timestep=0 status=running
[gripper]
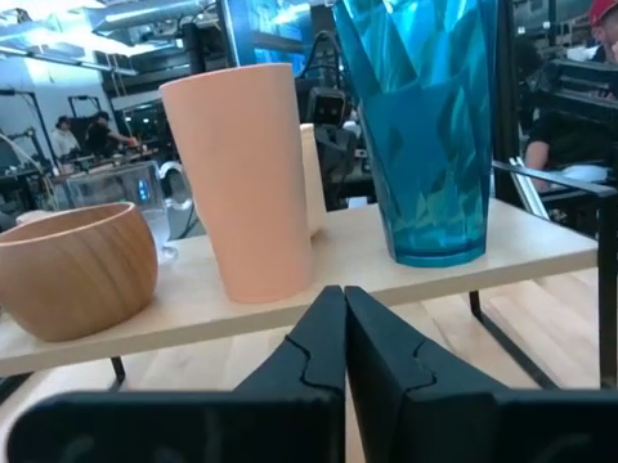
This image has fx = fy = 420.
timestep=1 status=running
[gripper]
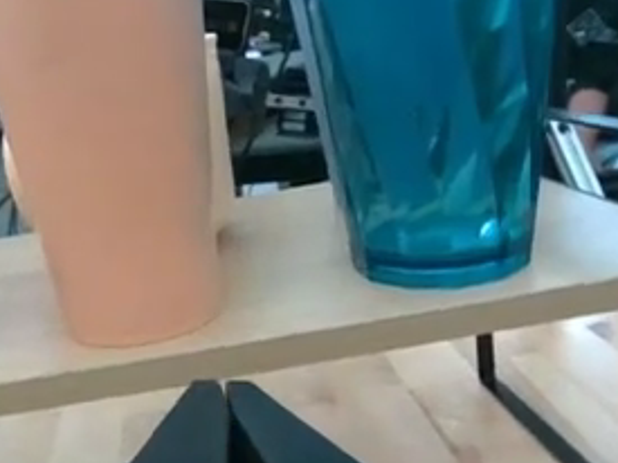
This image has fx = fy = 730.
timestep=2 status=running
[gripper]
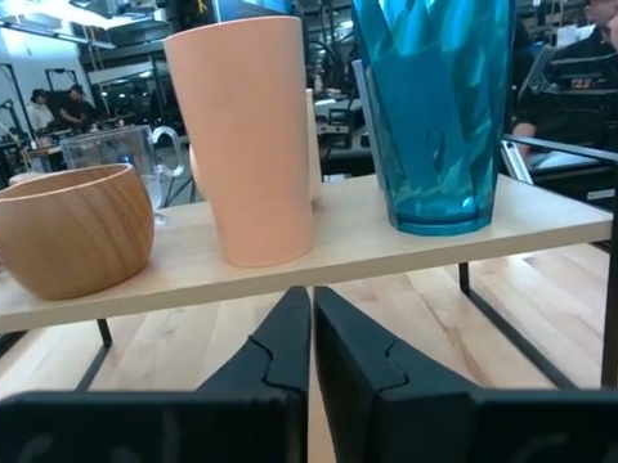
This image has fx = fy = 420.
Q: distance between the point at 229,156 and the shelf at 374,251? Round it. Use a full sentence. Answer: distance from the point at 229,156 to the shelf at 374,251 is roughly 0.1m
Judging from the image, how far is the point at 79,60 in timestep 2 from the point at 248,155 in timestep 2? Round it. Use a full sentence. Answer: Measured point to point, the point at 79,60 in timestep 2 and the point at 248,155 in timestep 2 are 4.6m apart.
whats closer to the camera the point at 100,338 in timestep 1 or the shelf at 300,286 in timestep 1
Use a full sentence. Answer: For the point at 100,338 in timestep 1 versus the shelf at 300,286 in timestep 1, closer to the camera is the point at 100,338 in timestep 1.
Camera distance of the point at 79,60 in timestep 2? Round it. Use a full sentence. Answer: The z-distance from the camera to the point at 79,60 in timestep 2 is 3.9m.
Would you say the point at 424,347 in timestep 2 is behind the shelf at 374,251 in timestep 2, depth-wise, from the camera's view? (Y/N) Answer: Y
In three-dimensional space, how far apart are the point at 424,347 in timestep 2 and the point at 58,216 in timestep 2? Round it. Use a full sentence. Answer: The vector from the point at 424,347 in timestep 2 to the point at 58,216 in timestep 2 has a length of 0.3m.
